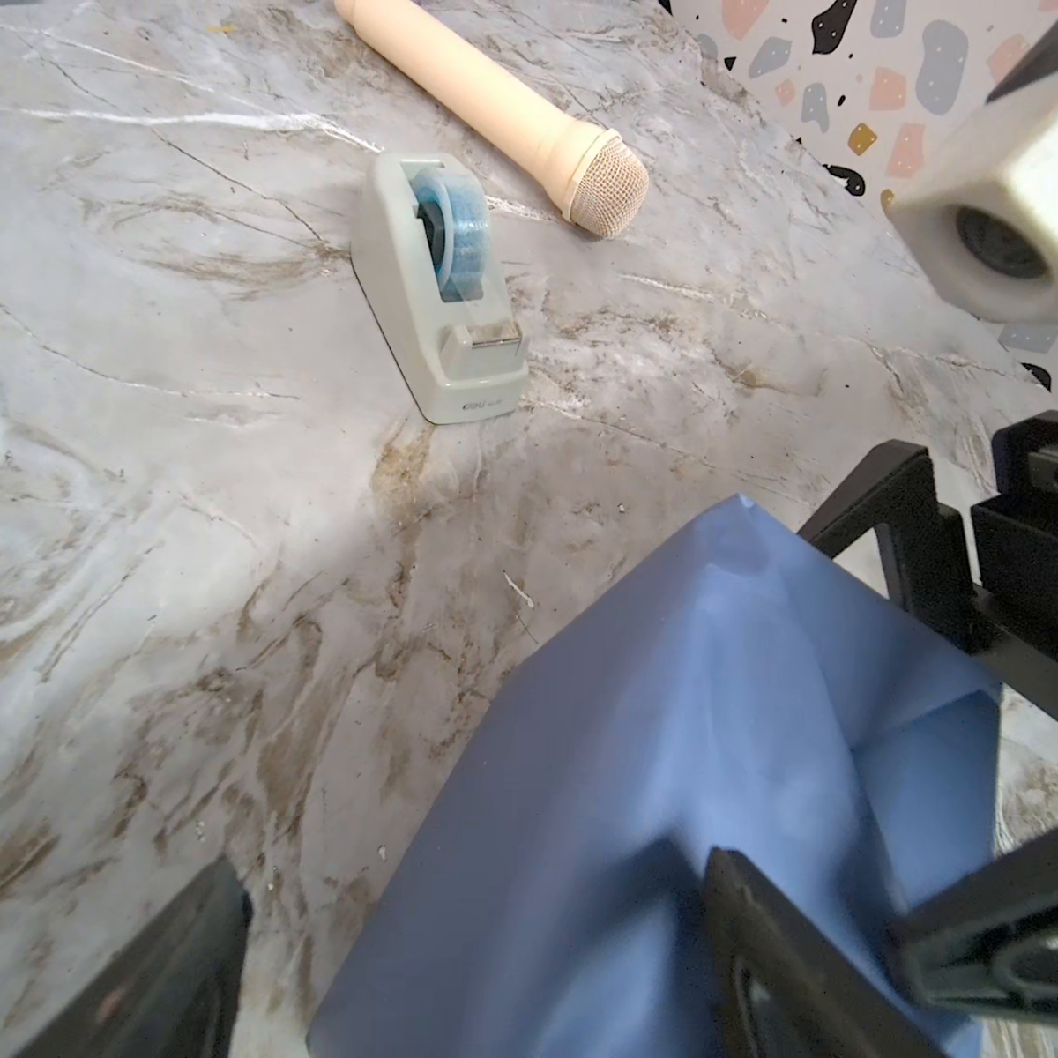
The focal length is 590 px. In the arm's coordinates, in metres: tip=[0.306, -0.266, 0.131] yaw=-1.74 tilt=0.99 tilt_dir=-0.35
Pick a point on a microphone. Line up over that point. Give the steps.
Microphone: at (504, 110)
Spot straight below the gripper: (372, 904)
Error right in the picture ≈ 0.044 m
Error up in the picture ≈ 0.392 m
Picture right, in the arm's axes = (cos(yaw), sin(yaw)) = (cos(-1.74), sin(-1.74)) = (-0.168, -0.986)
Picture up, in the arm's axes = (-sin(yaw), cos(yaw)) = (0.986, -0.168)
Move = error right × picture right + error up × picture up = 0.044 × (-0.168, -0.986) + 0.392 × (0.986, -0.168) = (0.379, -0.109) m
Target = tip + move = (0.306, -0.266) + (0.379, -0.109) = (0.685, -0.375) m
Distance to move = √(0.379² + (-0.109)²) = 0.394 m
Lined up already (within 0.02 m)? 0.394 ≥ 0.02, so no
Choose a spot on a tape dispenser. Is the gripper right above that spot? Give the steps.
Tape dispenser: at (440, 303)
Spot straight below the gripper: (372, 904)
Error right in the picture ≈ 0.008 m
Error up in the picture ≈ 0.224 m
Picture right, in the arm's axes = (cos(yaw), sin(yaw)) = (cos(-1.74), sin(-1.74)) = (-0.168, -0.986)
Picture up, in the arm's axes = (-sin(yaw), cos(yaw)) = (0.986, -0.168)
Move = error right × picture right + error up × picture up = 0.008 × (-0.168, -0.986) + 0.224 × (0.986, -0.168) = (0.220, -0.046) m
Target = tip + move = (0.306, -0.266) + (0.220, -0.046) = (0.526, -0.312) m
Distance to move = √(0.220² + (-0.046)²) = 0.225 m
Lined up (within 0.02 m)? 0.225 ≥ 0.02, so no
